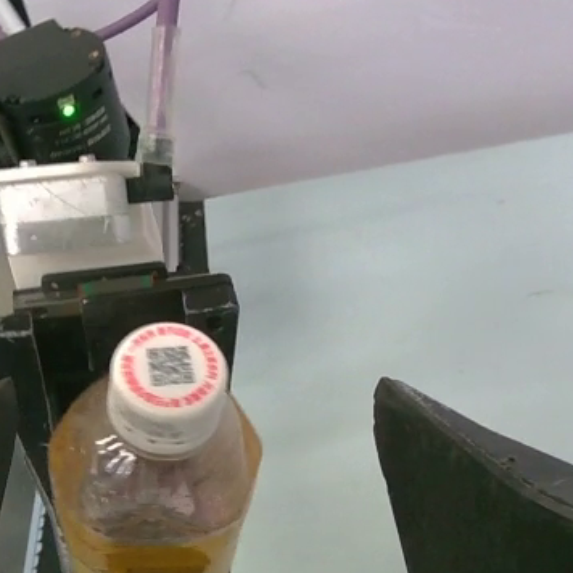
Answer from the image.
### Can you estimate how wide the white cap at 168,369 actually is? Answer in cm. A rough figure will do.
3 centimetres

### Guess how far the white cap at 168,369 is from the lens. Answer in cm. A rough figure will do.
16 centimetres

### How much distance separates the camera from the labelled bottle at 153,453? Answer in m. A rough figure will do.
0.17 metres

